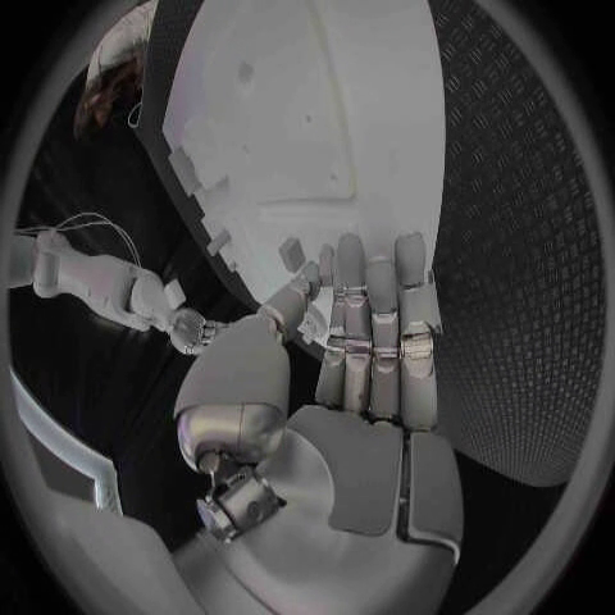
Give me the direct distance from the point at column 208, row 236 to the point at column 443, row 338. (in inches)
19.1 inches.

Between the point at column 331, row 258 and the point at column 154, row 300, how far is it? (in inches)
15.4 inches.

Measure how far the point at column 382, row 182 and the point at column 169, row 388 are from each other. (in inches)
60.4 inches.

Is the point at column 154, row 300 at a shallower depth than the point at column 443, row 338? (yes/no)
No.

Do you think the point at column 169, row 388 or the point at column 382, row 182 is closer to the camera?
The point at column 382, row 182.

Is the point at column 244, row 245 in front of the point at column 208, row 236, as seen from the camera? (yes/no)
Yes.

